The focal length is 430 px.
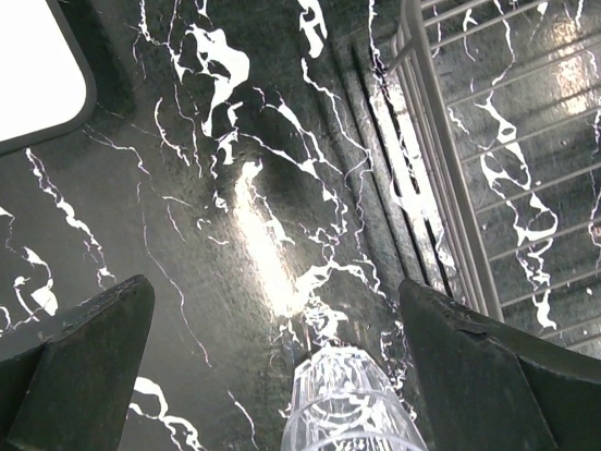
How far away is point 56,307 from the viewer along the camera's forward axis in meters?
0.27

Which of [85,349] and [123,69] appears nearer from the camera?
[85,349]

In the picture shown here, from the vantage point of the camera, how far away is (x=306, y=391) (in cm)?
24.8

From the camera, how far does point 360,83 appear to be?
0.24 m

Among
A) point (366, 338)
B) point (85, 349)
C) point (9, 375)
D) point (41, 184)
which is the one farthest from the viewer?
point (366, 338)

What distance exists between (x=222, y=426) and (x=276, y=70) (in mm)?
242

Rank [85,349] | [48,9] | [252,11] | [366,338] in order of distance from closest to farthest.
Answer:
[85,349]
[48,9]
[252,11]
[366,338]

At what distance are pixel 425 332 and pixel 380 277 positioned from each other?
5.73 inches

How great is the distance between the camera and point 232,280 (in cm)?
26.8

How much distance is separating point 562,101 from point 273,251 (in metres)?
0.19

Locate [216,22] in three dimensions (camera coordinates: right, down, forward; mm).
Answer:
(-45, -109, 227)

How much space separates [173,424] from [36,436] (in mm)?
248

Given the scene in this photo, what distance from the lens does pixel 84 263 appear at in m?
0.26

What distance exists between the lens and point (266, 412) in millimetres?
296

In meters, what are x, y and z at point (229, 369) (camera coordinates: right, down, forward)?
(-0.049, 0.098, 0.286)

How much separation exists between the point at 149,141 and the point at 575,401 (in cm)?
23.3

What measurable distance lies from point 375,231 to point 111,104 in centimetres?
17.1

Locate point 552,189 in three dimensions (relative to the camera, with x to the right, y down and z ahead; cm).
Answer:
(15.1, -2.2, 25.8)

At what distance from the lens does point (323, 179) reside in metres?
0.25

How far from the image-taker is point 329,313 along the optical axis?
27.6 cm

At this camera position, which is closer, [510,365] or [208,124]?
[510,365]

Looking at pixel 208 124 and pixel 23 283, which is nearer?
pixel 208 124

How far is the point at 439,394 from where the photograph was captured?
0.374 ft
